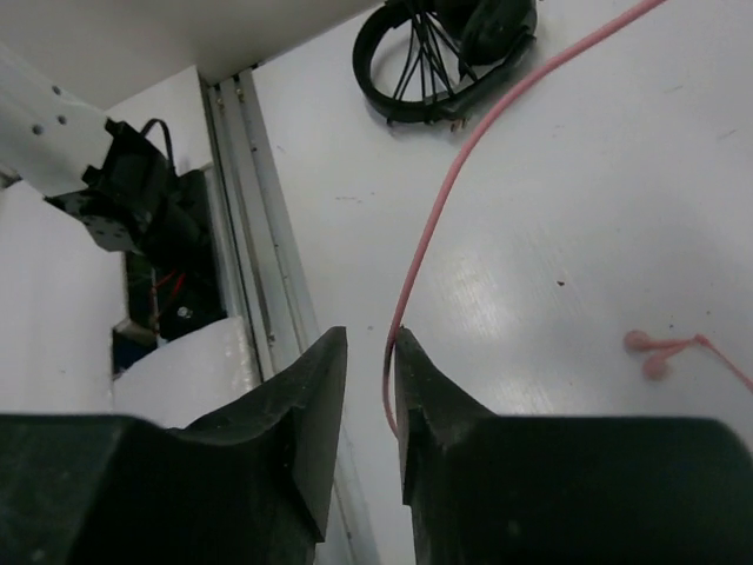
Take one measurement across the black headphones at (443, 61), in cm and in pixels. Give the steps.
Real size ≈ 16.9 cm
Endpoints: (353, 61), (519, 61)
Size in pixels = 519 − 353 = 166 px
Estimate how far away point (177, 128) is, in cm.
57.8
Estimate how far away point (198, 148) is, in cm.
54.8
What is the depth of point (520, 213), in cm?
39.9
